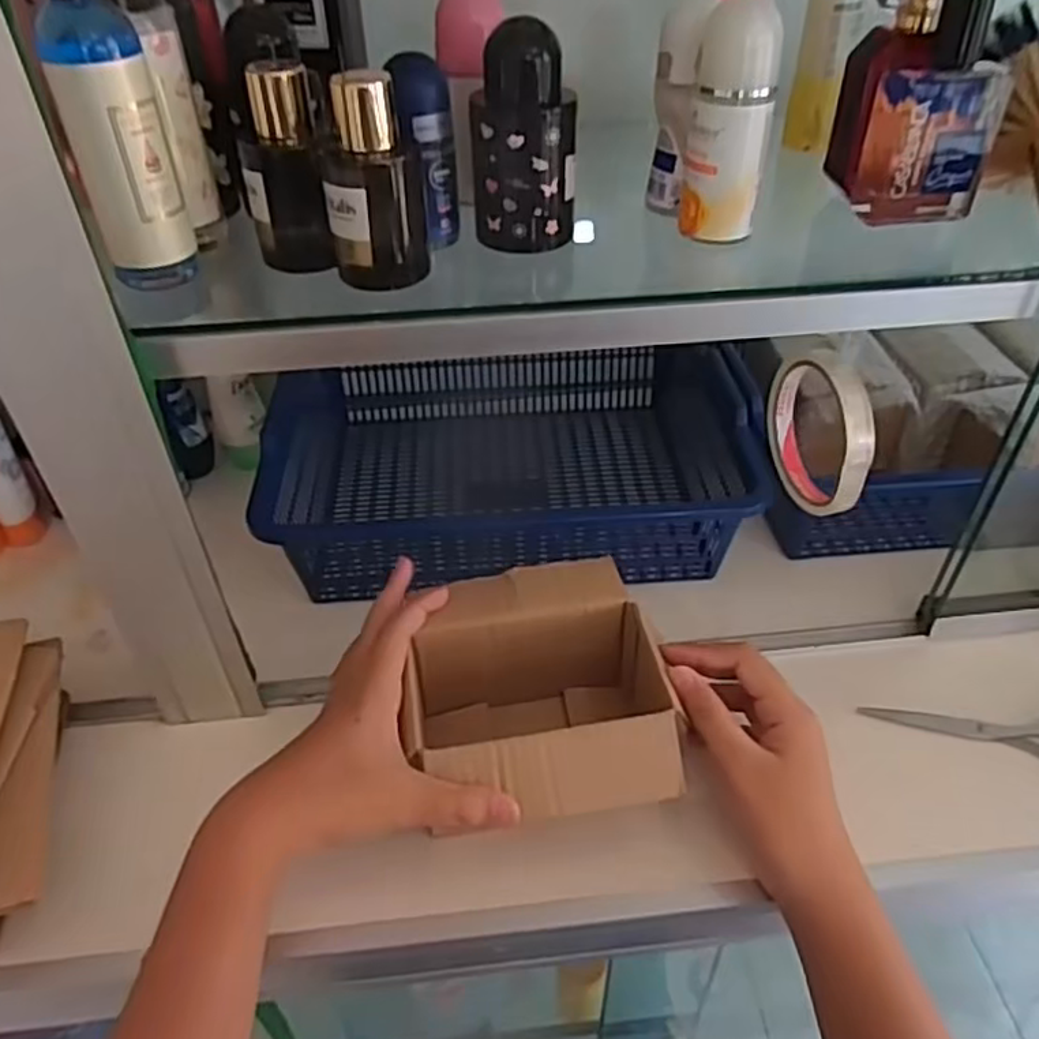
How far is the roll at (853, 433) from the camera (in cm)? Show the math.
Opposite edges: (820, 350), (820, 517)
True size ≈ 9.4 cm
Apparent size = 517 - 350 = 167 px
Focal length ≈ 820 px
Distance = focal length * true size / apparent size = 820 * 9.4 / 167 = 46.2 cm
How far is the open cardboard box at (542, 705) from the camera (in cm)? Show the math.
Opposite edges: (400, 711), (682, 711)
True size ≈ 16.0 cm
Apparent size = 682 - 400 = 282 px
Distance = focal length * true size / apparent size = 820 * 16.0 / 282 = 46.5 cm
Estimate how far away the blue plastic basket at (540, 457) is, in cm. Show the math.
Opposite edges: (247, 500), (766, 467)
True size ≈ 42.2 cm
Apparent size = sqrt((766 - 247)^2 + (500 - 467)^2) = 520 px
Distance = focal length * true size / apparent size = 820 * 42.2 / 520 = 66.5 cm
